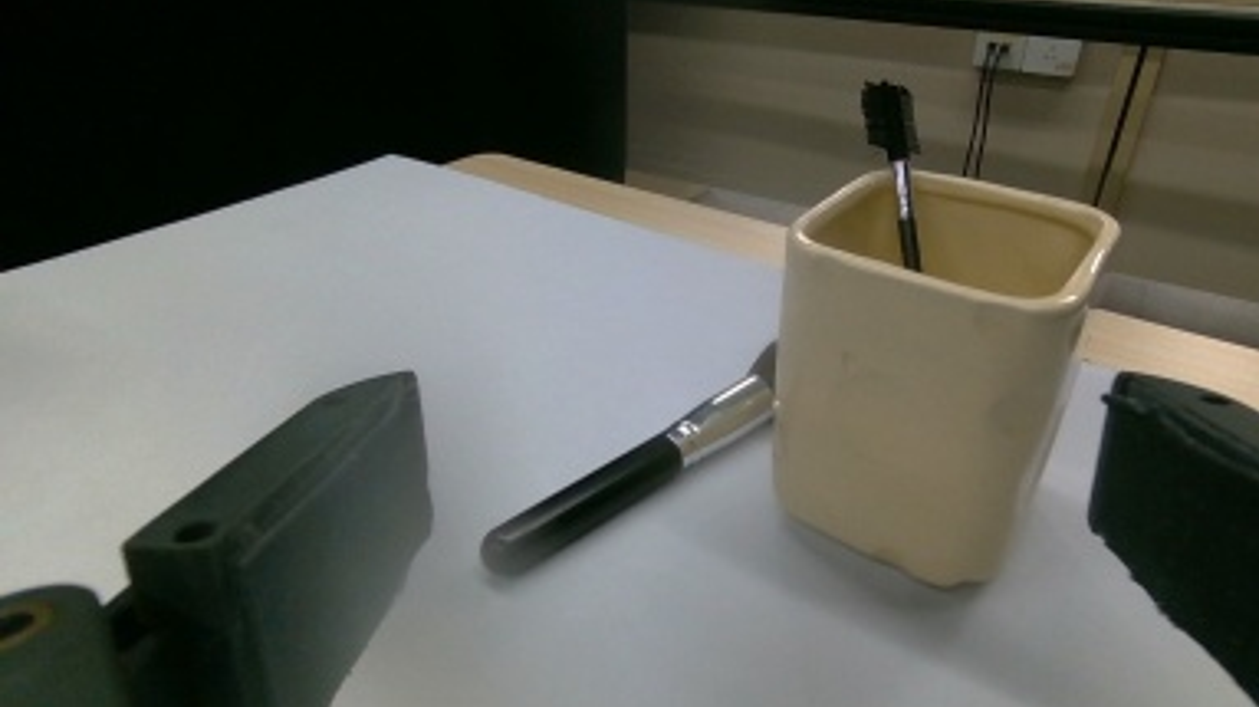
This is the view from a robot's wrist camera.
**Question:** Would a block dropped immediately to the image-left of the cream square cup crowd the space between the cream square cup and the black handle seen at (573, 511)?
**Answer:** yes

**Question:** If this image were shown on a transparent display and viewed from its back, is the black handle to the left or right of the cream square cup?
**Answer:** right

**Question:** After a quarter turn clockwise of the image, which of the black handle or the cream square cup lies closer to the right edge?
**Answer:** the cream square cup

